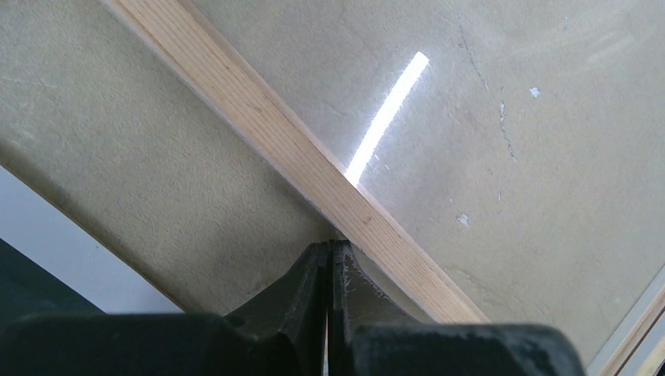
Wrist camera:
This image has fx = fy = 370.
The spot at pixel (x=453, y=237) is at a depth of 0.173 metres.
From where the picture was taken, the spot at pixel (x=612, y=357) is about 0.232 metres away.
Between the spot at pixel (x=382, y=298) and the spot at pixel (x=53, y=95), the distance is 0.113 metres.
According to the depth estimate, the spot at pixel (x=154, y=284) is 0.133 metres from the camera.
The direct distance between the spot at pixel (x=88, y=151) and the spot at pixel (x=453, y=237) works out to 0.149 metres.
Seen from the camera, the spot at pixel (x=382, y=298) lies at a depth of 0.087 metres.
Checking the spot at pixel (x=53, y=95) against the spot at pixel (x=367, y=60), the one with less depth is the spot at pixel (x=53, y=95).
